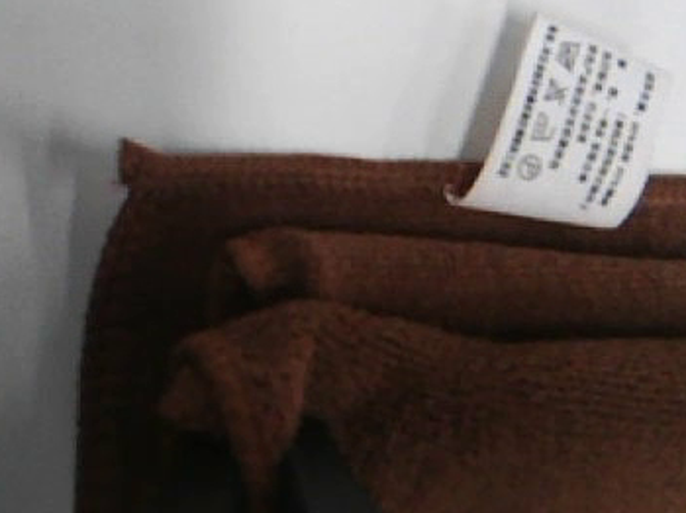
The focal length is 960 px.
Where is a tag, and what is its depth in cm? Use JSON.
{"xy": [559, 124], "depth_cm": 13.7}
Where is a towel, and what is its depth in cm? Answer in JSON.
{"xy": [573, 396], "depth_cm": 12.9}
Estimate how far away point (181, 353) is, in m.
0.11
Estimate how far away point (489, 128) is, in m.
0.14
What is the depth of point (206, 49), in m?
0.13
